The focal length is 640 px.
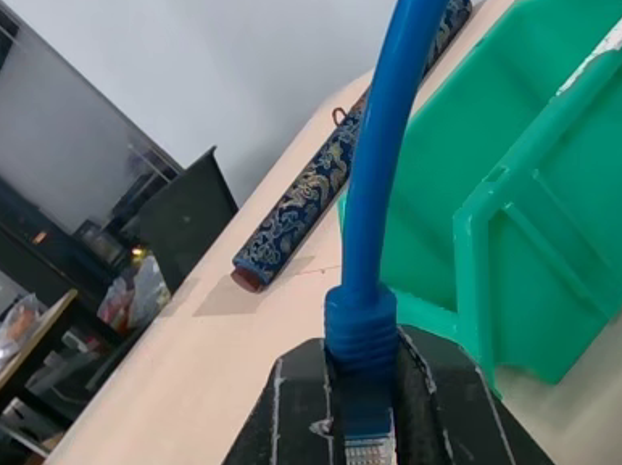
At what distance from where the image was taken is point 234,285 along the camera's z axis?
0.634m

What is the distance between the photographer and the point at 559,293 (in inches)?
8.44

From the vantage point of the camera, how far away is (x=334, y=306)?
0.283 ft

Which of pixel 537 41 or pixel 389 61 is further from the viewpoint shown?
pixel 537 41

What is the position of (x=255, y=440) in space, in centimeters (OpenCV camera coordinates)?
(-0.6, 2.3, 6.9)

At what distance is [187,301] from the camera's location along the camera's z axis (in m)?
0.720

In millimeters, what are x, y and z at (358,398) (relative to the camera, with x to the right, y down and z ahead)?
(7, 24, 89)

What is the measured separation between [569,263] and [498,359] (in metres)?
0.040

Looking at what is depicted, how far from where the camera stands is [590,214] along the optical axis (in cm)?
21.4

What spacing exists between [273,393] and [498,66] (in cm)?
27.5

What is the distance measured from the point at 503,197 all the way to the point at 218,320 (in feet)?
1.395

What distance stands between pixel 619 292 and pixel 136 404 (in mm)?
486

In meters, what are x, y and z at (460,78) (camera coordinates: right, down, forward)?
(0.071, -0.073, 0.312)

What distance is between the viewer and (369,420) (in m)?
0.090

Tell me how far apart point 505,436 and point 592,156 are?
16.9cm

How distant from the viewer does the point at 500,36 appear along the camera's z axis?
0.315m

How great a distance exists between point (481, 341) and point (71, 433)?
0.624m

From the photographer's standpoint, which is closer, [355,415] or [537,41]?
[355,415]

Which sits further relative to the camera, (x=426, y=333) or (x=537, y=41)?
(x=537, y=41)

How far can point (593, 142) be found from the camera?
21.1 cm

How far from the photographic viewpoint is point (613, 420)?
0.193 meters
